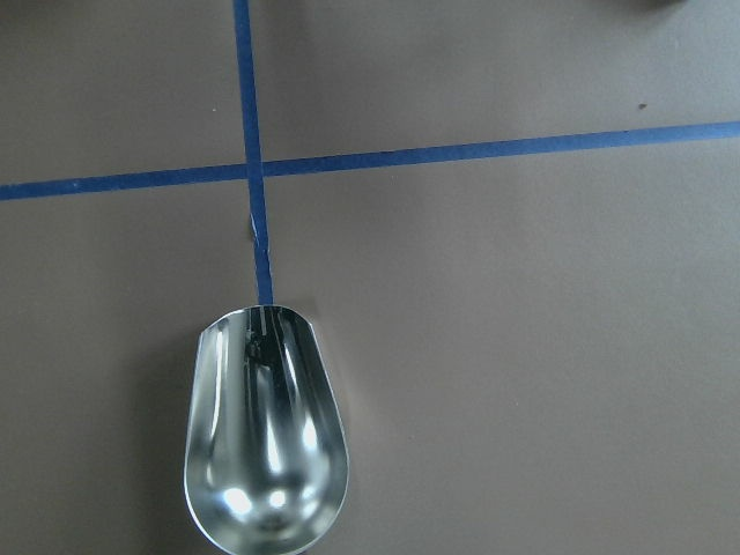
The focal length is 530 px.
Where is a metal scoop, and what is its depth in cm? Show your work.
Pixel: (266, 450)
Edge pixels: (187, 430), (342, 430)
Size in pixels = 342 - 187 = 155 px
Real size ≈ 9.4 cm
Distance = focal length * real size / size in pixels = 530 * 9.4 / 155 = 32.1 cm
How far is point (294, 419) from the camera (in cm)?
33.3
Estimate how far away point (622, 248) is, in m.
0.356
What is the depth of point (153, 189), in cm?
35.3
